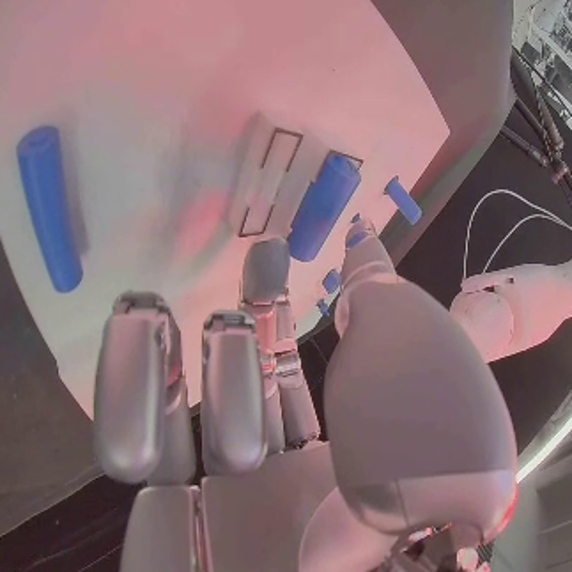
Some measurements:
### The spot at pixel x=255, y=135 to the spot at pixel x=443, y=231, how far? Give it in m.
Around 0.681 m.

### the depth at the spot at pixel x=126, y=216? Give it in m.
Around 0.093 m.

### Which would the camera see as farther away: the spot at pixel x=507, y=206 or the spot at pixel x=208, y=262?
The spot at pixel x=507, y=206.

